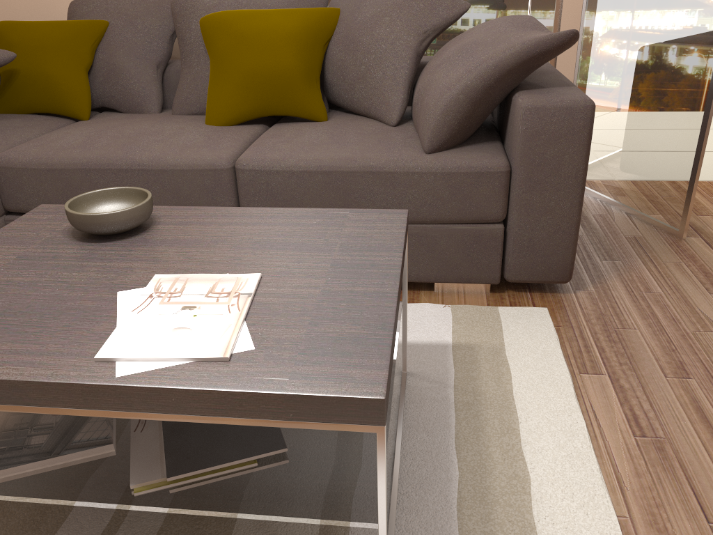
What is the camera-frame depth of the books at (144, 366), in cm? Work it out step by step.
Edge pixels: (115, 365), (252, 337)
Actual size parallel to the image plane ≈ 27.7 cm
Size in the image = sqrt((252 - 115)^2 + (365 - 337)^2) = 140 px
Focal length ≈ 620 px
Distance from the camera = focal length * actual size / size in the image = 620 * 27.7 / 140 = 122.7 cm
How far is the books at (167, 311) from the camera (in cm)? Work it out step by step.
Edge pixels: (96, 360), (259, 274)
Actual size parallel to the image plane ≈ 37.0 cm
Size in the image = sqrt((259 - 96)^2 + (360 - 274)^2) = 184 px
Distance from the camera = focal length * actual size / size in the image = 620 * 37.0 / 184 = 124.7 cm
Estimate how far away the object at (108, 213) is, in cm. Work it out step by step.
Edge pixels: (67, 218), (153, 204)
Actual size parallel to the image plane ≈ 23.3 cm
Size in the image = sqrt((153 - 67)^2 + (218 - 204)^2) = 87 px
Distance from the camera = focal length * actual size / size in the image = 620 * 23.3 / 87 = 166.0 cm
